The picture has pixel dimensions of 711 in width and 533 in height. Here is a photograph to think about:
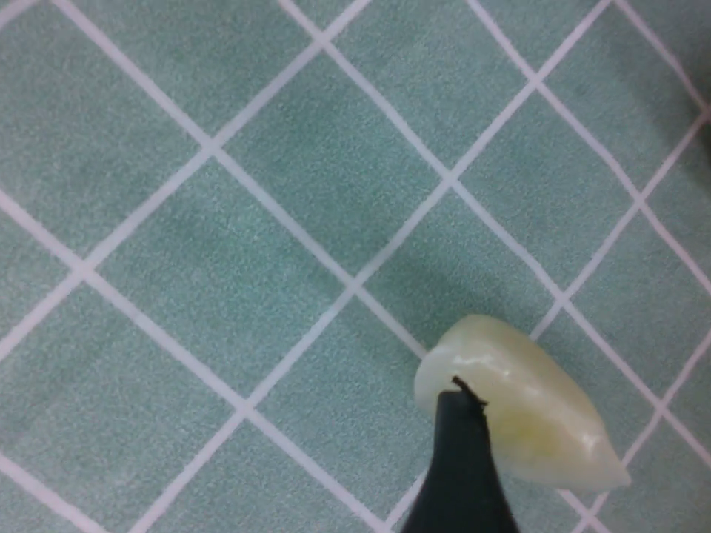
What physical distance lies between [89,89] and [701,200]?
0.183 meters

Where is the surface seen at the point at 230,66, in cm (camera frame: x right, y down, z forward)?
(-3.0, -4.9, 16.4)

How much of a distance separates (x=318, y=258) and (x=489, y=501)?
9.5 cm

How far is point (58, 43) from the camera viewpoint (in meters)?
0.151

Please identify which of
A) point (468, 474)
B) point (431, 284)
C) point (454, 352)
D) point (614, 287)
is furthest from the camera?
point (614, 287)

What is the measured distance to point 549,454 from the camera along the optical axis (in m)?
0.160

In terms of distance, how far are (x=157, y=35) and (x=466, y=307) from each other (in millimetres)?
104

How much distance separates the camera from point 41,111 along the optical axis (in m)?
0.149

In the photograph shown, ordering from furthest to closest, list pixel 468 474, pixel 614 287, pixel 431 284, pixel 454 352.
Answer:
pixel 614 287 > pixel 431 284 > pixel 454 352 > pixel 468 474

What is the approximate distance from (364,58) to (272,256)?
58mm

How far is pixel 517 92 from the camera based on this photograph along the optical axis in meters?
0.192

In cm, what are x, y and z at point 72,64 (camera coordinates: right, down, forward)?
(-6.3, -4.5, 15.2)

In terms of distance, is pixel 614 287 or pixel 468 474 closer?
pixel 468 474

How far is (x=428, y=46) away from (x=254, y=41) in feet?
0.157

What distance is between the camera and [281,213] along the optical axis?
0.167 meters

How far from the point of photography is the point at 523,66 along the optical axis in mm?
193

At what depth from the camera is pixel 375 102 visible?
17.7 centimetres

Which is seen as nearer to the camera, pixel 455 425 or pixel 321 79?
pixel 455 425

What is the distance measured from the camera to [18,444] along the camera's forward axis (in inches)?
5.70

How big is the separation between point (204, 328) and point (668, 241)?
145mm

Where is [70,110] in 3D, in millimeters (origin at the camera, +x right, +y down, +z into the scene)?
(-63, -35, 151)

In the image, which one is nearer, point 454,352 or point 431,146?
point 454,352

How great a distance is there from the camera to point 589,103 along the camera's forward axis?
0.659ft
